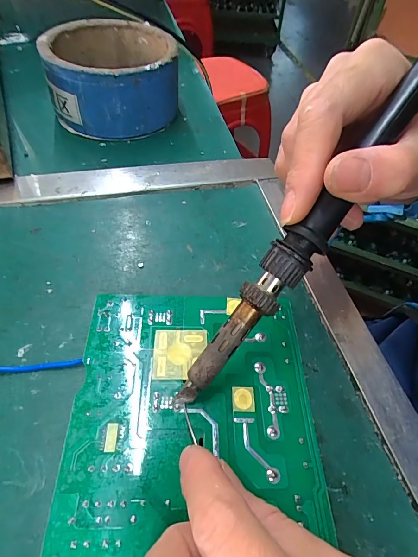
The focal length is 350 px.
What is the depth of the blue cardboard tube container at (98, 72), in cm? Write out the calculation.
Edge pixels: (36, 49), (178, 49)
Actual size ≈ 13.6 cm
Apparent size = 178 - 36 = 142 px
Depth = focal length × actual size / apparent size = 350 × 13.6 / 142 = 33.5 cm
